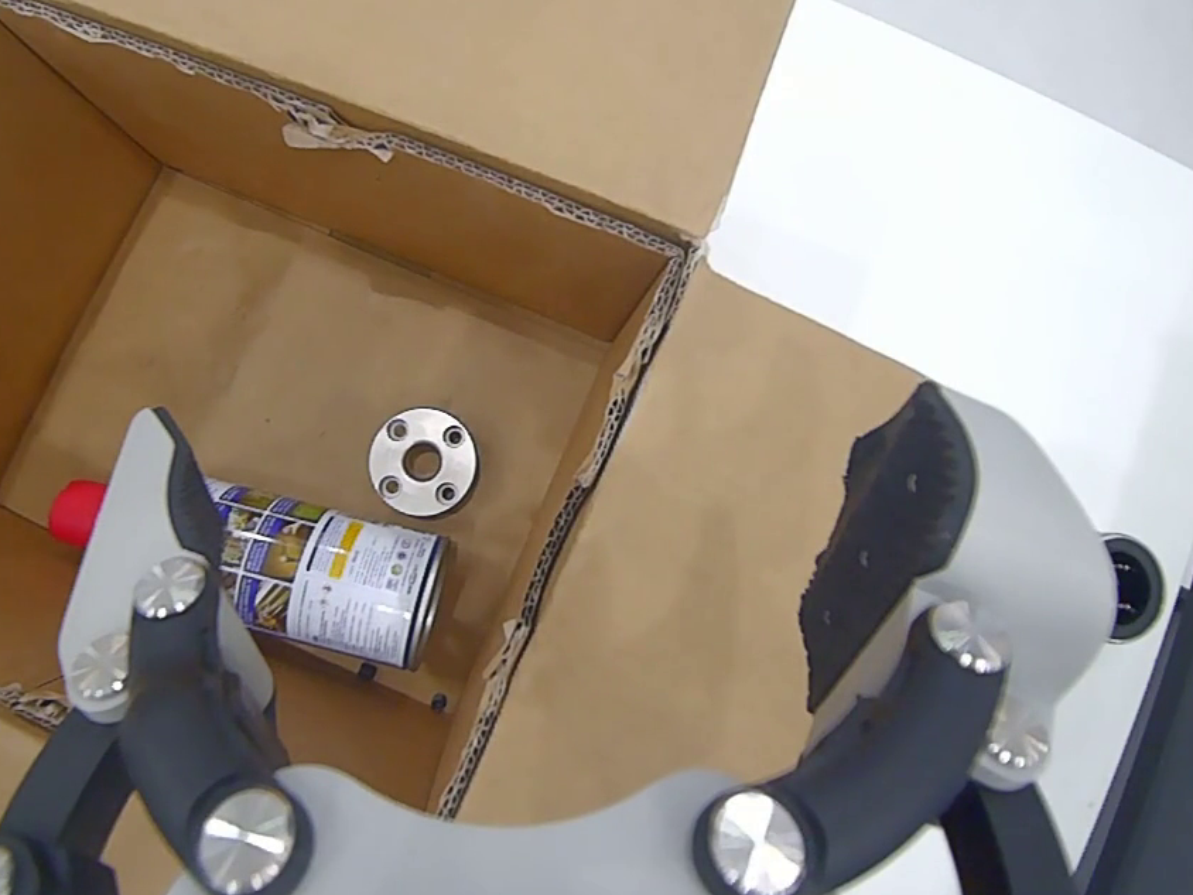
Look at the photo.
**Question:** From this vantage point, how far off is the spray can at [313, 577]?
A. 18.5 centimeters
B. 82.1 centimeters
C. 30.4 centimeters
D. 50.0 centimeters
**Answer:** C.

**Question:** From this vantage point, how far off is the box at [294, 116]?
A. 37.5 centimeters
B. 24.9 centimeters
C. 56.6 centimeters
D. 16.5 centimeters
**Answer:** B.

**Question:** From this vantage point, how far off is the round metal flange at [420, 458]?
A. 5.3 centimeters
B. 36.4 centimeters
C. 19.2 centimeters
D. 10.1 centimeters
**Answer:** B.

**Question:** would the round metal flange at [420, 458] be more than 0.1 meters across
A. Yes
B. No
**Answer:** B.

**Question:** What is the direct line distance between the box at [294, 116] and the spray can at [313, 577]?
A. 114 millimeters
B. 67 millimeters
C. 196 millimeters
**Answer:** C.

